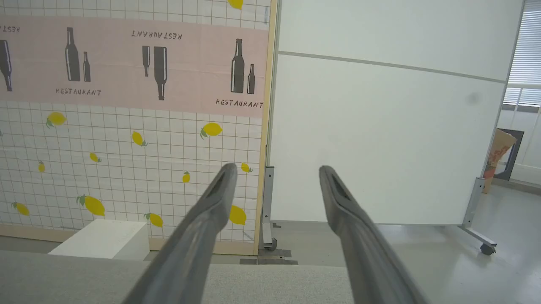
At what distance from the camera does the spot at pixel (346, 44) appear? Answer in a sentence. The spot at pixel (346, 44) has a depth from the camera of 0.875 m.
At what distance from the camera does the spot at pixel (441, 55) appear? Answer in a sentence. The spot at pixel (441, 55) has a depth from the camera of 0.895 m.
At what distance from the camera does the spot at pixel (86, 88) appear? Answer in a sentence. The spot at pixel (86, 88) has a depth from the camera of 0.734 m.
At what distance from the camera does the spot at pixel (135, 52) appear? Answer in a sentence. The spot at pixel (135, 52) has a depth from the camera of 0.718 m.
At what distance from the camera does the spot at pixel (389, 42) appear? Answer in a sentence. The spot at pixel (389, 42) has a depth from the camera of 0.878 m.
